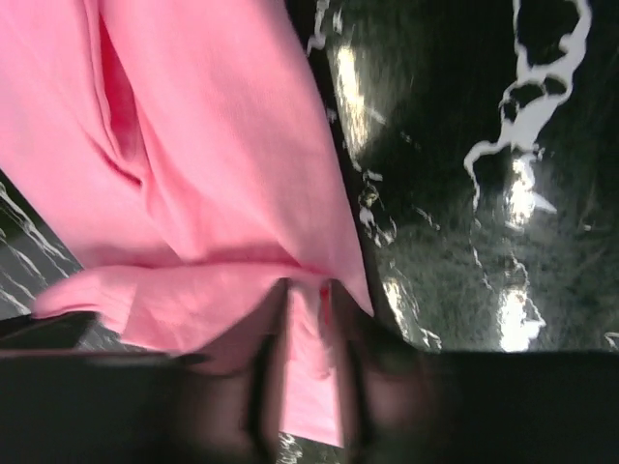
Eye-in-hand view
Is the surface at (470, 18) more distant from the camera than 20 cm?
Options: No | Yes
No
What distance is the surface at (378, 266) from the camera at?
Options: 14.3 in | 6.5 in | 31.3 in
6.5 in
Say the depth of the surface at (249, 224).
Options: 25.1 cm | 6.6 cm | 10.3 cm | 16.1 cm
16.1 cm
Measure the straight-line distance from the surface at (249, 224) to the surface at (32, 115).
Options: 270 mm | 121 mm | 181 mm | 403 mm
121 mm
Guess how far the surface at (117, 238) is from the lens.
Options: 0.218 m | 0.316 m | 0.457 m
0.218 m
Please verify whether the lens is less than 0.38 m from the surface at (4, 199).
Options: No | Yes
Yes
